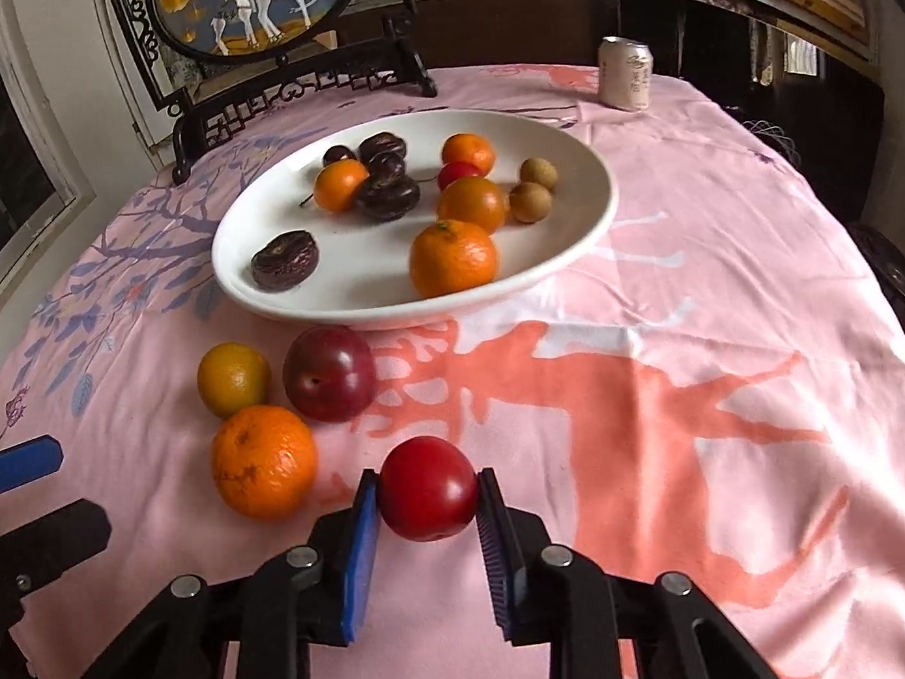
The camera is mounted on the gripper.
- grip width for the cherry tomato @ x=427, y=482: 29 mm
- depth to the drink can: 298 mm
